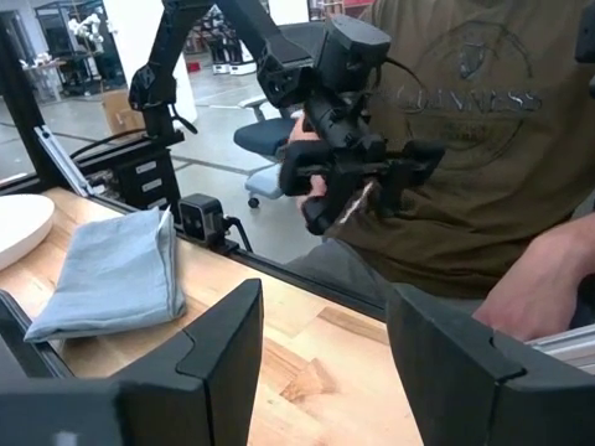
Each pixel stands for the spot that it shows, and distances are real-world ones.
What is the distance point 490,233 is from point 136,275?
38.9 cm

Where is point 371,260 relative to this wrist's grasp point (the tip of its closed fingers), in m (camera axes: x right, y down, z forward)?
(0.095, 0.033, 0.454)

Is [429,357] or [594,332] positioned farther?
[594,332]

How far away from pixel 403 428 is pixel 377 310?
0.102 metres

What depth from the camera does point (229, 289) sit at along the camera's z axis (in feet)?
1.197

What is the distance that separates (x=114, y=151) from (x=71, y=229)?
0.984 ft

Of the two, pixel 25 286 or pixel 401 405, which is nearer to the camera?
pixel 401 405

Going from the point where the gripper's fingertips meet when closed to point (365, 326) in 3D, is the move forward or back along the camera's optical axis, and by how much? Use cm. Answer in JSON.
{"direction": "forward", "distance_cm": 19.3}

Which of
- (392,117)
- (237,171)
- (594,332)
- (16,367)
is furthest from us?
(237,171)

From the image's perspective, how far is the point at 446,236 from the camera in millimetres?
498

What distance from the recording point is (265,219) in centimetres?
223.9

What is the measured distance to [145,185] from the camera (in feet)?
2.677

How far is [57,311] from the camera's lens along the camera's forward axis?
1.020 feet

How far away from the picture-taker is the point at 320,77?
0.380 meters

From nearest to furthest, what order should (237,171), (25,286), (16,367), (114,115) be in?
(16,367) < (25,286) < (237,171) < (114,115)

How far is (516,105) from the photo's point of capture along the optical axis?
418 mm

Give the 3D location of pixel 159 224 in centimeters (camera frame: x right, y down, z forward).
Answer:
(-15.1, 0.2, 43.5)

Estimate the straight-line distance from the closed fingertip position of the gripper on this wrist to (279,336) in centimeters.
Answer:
20.2

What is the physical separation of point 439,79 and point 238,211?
1967 millimetres

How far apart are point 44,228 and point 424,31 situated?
0.532 m

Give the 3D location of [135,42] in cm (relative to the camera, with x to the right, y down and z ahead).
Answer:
(-139.0, -154.9, 340.7)

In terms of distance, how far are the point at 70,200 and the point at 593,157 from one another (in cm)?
70.1

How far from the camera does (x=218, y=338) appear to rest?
0.233ft

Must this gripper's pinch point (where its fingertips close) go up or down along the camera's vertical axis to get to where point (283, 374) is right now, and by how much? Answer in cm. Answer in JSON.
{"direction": "down", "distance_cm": 8.2}

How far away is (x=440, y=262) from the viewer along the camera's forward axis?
1.655 feet

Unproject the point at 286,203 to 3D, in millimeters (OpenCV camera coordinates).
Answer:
(-64, -114, 2400)

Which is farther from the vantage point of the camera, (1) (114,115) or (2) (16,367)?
(1) (114,115)
